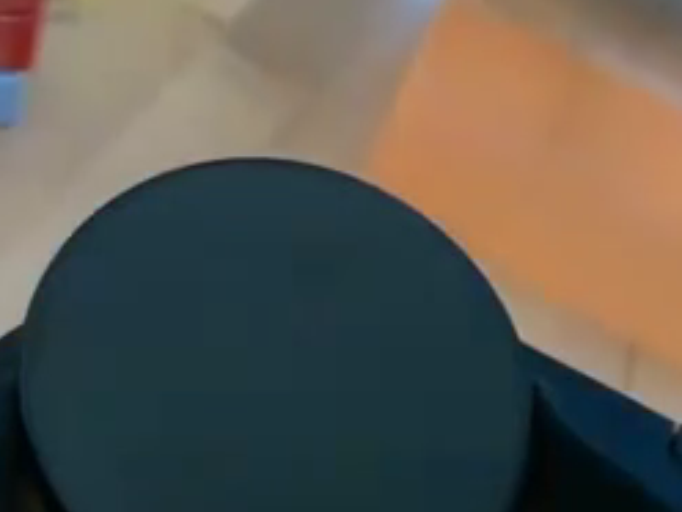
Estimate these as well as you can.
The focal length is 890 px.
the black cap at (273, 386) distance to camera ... 78 millimetres.
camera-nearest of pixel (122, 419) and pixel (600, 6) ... Pixel (122, 419).
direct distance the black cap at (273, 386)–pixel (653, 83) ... 455 millimetres.
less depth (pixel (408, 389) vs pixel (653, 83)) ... Pixel (408, 389).
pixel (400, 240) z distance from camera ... 88 millimetres.
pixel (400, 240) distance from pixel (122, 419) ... 32 millimetres.
